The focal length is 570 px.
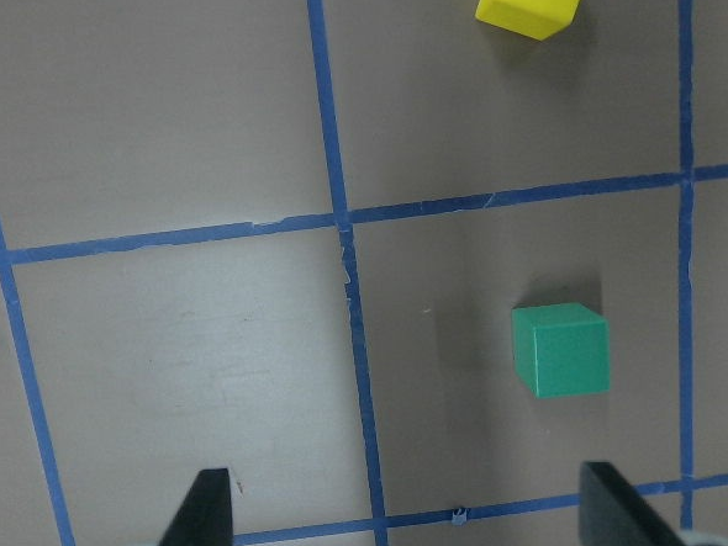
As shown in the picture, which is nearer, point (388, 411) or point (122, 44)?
point (122, 44)

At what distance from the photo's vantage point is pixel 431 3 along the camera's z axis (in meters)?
0.376

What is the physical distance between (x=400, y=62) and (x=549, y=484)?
334mm

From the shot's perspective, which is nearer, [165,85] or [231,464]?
[165,85]

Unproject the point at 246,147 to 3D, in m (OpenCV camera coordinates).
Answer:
(-0.080, -0.086, 0.389)

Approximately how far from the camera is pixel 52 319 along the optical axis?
1.332ft

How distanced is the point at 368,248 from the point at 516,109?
0.139 meters

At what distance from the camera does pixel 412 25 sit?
37.9 centimetres

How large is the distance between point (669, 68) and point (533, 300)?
18.2 cm

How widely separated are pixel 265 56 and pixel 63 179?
162 mm

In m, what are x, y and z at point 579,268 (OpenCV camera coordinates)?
(0.155, -0.004, 0.414)

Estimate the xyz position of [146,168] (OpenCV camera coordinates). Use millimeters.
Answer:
(-149, -72, 389)

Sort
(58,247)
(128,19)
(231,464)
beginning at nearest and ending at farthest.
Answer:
(128,19) → (58,247) → (231,464)

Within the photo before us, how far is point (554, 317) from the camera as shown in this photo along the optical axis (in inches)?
15.25

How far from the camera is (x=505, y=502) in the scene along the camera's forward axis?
447mm

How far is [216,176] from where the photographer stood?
0.392 meters

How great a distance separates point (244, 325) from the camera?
1.353 ft

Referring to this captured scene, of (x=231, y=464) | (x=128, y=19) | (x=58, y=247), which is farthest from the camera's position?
(x=231, y=464)

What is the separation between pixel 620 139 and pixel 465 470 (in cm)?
26.7

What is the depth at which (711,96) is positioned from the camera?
39.5cm

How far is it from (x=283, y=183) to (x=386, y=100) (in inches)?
3.54

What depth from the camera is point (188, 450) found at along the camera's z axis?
0.429m

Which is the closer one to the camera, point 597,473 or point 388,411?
point 597,473
